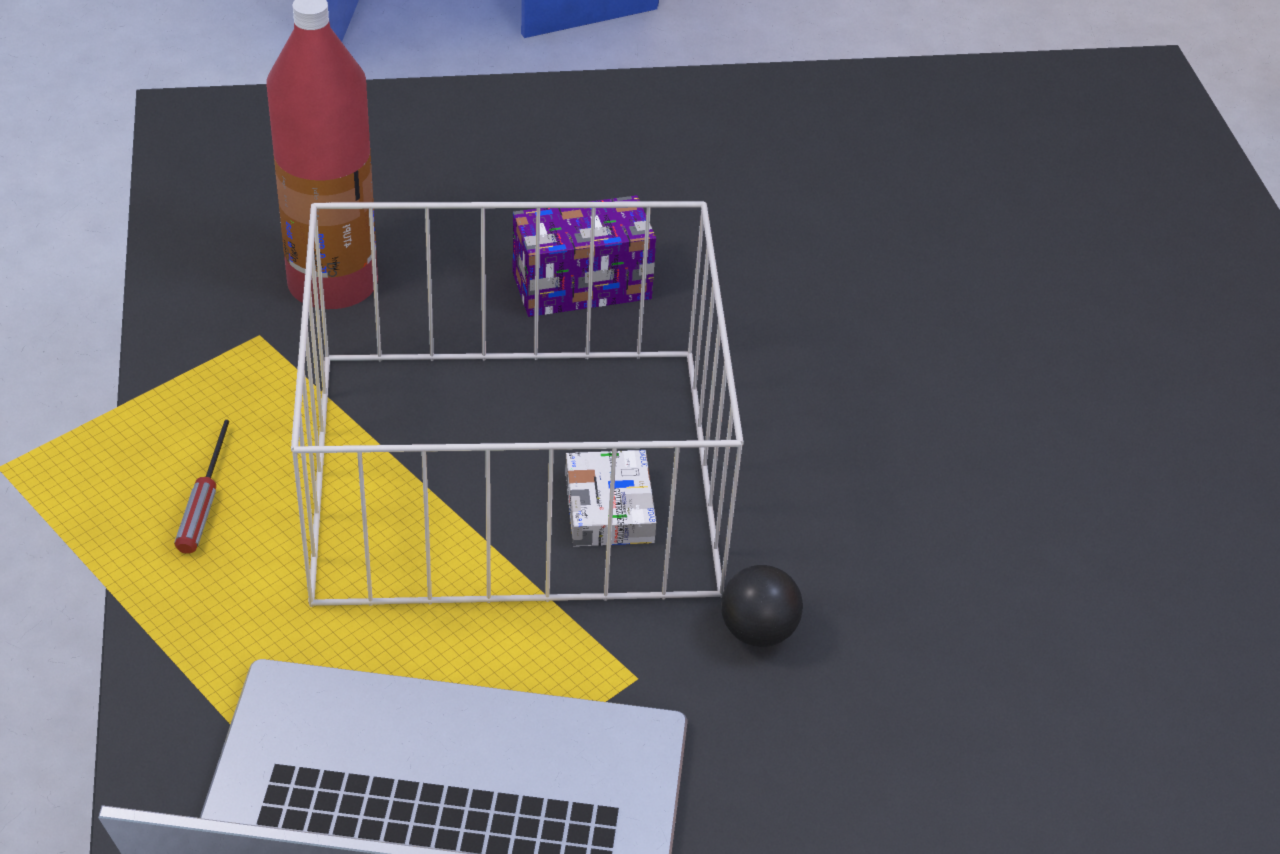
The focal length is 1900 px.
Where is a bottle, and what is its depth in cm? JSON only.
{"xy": [322, 157], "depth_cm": 169.9}
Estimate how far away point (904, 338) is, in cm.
183.8
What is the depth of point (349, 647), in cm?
153.5
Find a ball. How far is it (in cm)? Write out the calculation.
Position in the image: (761, 605)
Endpoints: (721, 606), (802, 606)
Size in pixels = 802 - 721 = 81 px
Real size ≈ 6.5 cm
Distance = focal length × real size / size in pixels = 1900 × 6.5 / 81 = 152.5 cm
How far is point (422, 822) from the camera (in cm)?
140.6
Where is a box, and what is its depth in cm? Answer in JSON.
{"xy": [573, 257], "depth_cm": 179.4}
